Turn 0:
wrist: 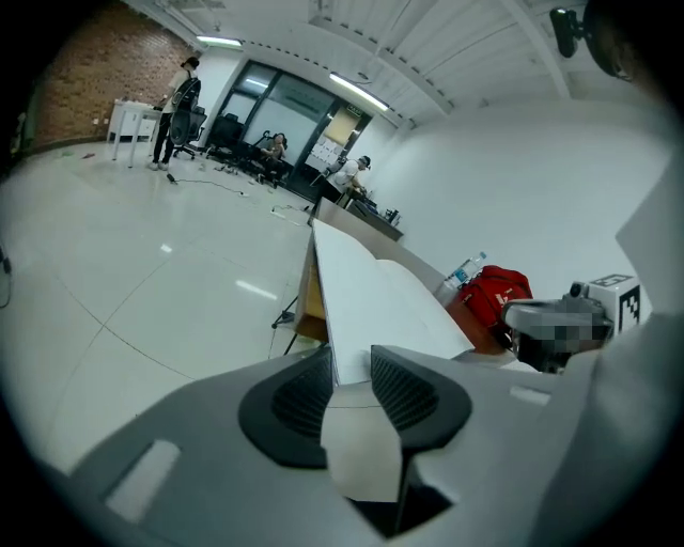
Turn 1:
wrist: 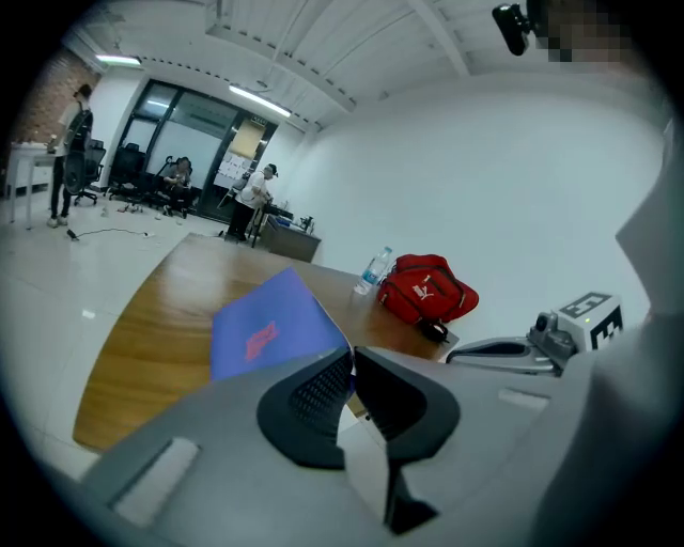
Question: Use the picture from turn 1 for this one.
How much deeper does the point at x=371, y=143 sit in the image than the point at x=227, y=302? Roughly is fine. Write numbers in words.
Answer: four feet

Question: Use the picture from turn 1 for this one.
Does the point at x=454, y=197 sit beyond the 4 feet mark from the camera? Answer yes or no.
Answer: no

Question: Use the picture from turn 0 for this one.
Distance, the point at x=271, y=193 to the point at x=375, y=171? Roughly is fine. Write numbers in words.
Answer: seven feet

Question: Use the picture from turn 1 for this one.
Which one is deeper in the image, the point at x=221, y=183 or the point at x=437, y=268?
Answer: the point at x=221, y=183

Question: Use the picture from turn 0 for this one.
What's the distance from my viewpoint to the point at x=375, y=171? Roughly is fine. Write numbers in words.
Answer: ten feet

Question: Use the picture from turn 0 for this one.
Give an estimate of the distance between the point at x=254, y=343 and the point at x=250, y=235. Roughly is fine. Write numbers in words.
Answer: four feet

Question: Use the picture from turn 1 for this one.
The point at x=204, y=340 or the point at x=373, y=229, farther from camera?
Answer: the point at x=373, y=229

